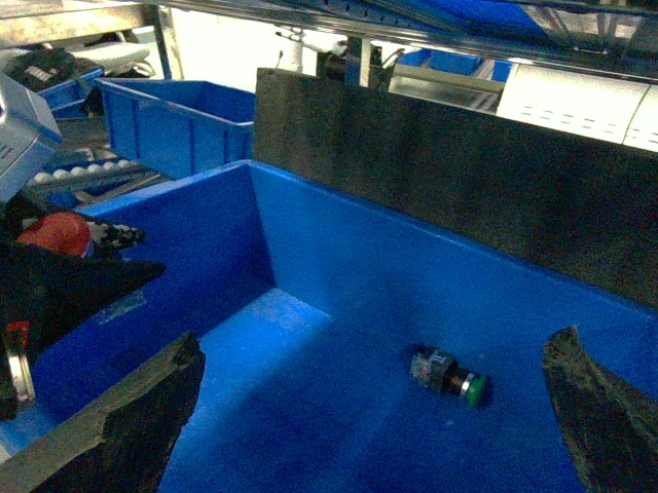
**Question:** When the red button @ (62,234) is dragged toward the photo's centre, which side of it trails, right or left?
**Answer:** Left

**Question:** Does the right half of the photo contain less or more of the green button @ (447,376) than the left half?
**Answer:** More

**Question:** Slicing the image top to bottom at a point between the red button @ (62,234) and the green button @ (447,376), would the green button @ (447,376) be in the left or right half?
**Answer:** Right

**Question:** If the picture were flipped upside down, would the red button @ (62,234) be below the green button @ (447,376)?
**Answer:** Yes

